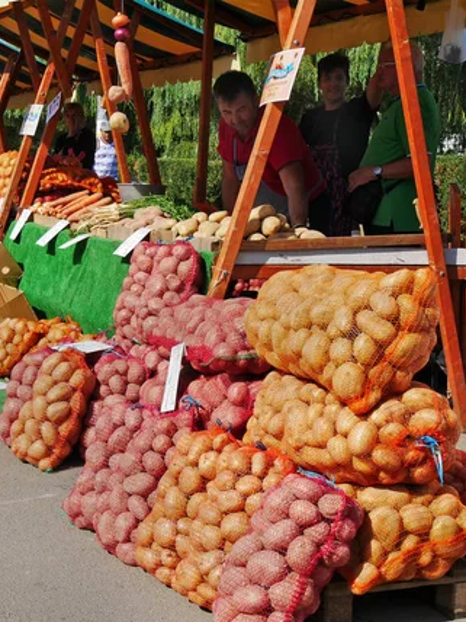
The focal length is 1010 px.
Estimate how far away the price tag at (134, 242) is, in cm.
682.4
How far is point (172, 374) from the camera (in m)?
4.766
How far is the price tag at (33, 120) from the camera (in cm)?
976.6
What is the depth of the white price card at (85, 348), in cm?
581.8
